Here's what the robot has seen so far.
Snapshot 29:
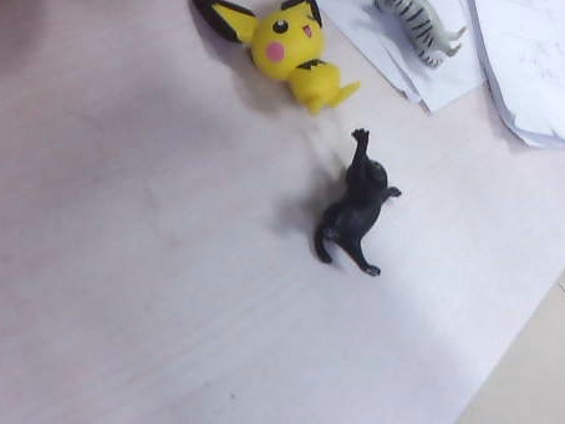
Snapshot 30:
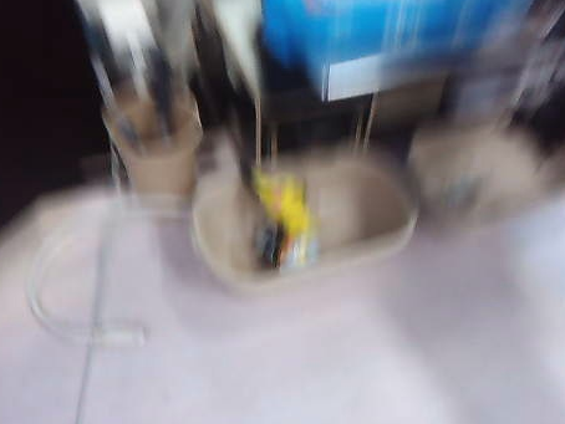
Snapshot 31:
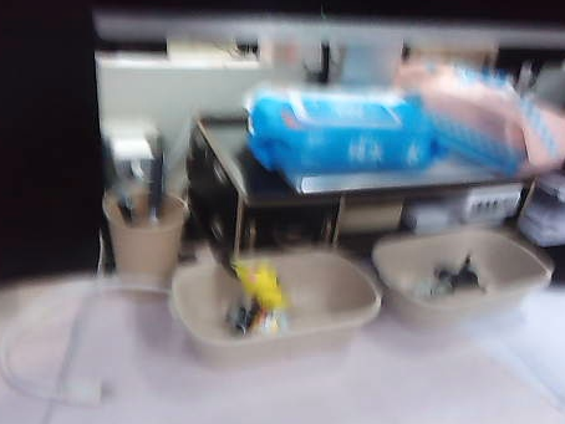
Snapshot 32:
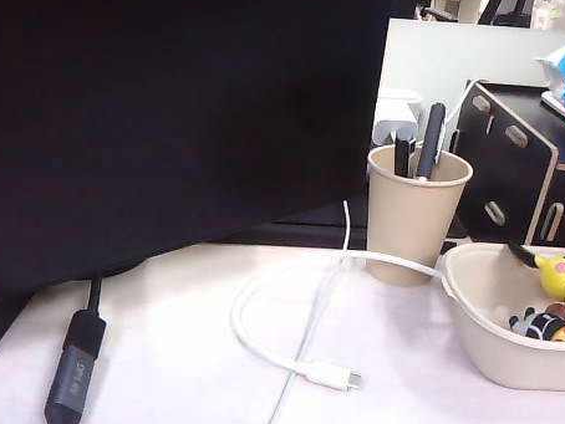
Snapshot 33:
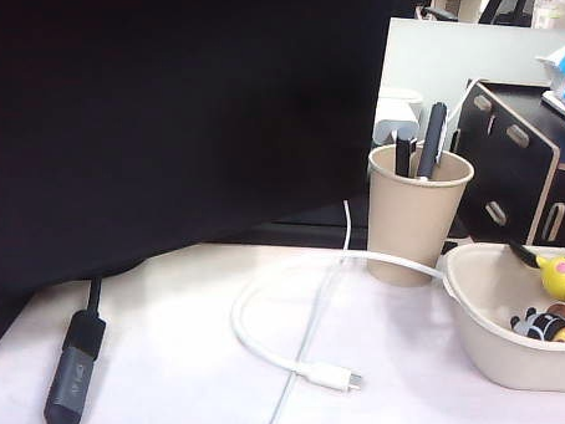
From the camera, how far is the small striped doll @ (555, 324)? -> 35.1 centimeters
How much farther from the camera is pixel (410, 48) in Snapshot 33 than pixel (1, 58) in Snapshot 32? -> 34.0 centimeters
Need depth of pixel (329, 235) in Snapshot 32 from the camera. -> 48.3 centimeters
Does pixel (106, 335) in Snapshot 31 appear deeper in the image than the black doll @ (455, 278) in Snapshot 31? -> No
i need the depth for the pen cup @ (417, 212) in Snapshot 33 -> 39.7 centimeters
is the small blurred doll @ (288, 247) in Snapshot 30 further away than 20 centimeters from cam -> Yes
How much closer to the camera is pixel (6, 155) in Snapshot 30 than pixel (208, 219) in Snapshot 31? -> 20.8 centimeters
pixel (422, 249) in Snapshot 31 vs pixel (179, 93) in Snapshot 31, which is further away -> Pixel (179, 93) in Snapshot 31
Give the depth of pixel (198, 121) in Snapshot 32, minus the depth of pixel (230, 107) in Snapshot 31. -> -40.6 centimeters
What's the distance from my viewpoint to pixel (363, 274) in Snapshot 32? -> 44.4 centimeters
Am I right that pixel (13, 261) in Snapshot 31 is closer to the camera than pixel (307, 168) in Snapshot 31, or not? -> Yes
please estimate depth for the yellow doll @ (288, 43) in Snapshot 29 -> 24.7 centimeters
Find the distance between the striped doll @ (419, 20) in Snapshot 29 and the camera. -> 31.1 centimeters
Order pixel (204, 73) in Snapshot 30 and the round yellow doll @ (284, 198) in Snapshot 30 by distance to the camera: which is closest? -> The round yellow doll @ (284, 198) in Snapshot 30
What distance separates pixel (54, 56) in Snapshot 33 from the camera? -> 26.6 centimeters
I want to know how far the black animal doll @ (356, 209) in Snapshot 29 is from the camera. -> 23.7 centimeters
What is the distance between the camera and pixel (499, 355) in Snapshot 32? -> 32.3 centimeters
